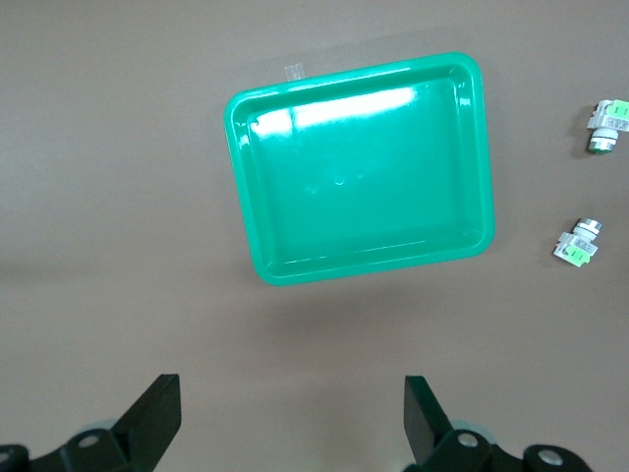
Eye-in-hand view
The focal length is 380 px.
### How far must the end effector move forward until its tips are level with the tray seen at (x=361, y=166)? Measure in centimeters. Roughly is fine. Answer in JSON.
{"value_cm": 38}

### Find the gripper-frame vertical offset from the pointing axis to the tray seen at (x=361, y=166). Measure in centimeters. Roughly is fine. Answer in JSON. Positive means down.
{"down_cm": -13}

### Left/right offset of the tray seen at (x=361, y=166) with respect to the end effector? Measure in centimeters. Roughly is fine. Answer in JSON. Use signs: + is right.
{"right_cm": 7}

